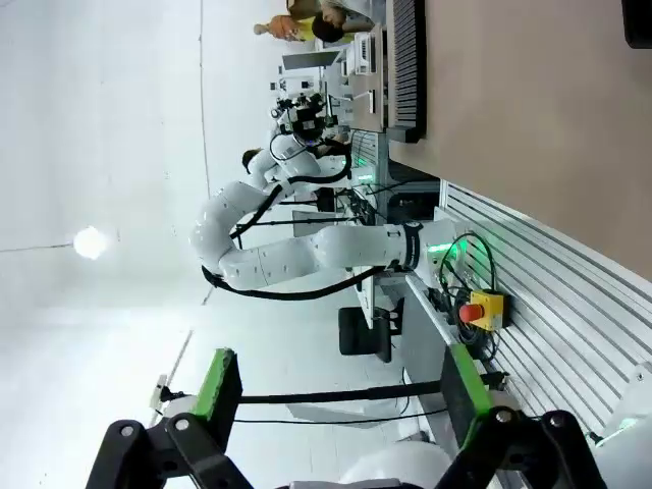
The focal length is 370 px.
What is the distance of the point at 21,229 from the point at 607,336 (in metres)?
6.173

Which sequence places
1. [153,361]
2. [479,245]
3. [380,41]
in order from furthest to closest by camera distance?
[153,361] > [380,41] > [479,245]

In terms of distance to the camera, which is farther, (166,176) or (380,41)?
(166,176)

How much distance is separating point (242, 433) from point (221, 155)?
142.47 inches

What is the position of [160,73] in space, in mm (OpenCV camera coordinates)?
(-2278, -2445, 4208)

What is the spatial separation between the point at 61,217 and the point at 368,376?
5.084 metres

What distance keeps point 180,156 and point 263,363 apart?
3061 mm

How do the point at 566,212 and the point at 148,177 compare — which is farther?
the point at 148,177

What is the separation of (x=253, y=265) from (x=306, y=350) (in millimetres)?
3063

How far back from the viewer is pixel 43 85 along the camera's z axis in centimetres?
385.6

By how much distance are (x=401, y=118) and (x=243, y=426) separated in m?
2.803

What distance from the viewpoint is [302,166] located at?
1.085 m

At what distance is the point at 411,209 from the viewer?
7.509ft

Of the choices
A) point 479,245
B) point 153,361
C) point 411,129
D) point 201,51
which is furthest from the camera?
point 201,51

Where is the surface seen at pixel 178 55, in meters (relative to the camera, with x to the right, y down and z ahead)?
(-2.012, -2.670, 4.157)

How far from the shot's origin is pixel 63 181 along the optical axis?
177.23 inches

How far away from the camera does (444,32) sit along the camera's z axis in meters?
0.593

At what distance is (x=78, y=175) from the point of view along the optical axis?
4.526 meters

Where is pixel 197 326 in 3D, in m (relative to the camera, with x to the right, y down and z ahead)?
(-1.591, 0.882, 4.206)

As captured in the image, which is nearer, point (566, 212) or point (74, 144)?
point (566, 212)

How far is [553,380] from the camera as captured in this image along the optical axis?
53.7 centimetres

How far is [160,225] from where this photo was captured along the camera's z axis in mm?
5083

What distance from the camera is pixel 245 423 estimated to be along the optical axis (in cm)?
284.1
